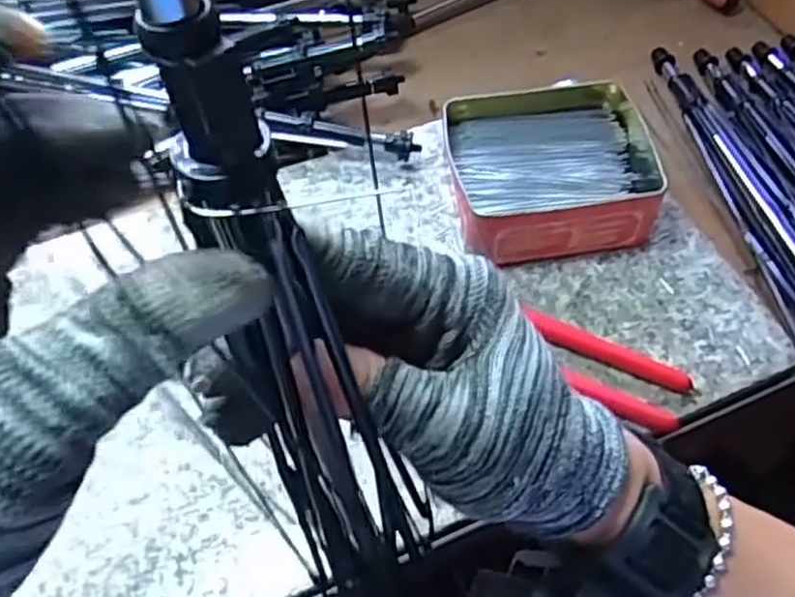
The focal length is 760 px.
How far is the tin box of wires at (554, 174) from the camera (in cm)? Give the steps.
Edges: (452, 188), (659, 158)
Physical size ≈ 13.1 cm
Size in pixels = √((659 - 452)² + (188 - 158)²) = 209 px
Depth = focal length × physical size / size in pixels = 760 × 13.1 / 209 = 47.6 cm
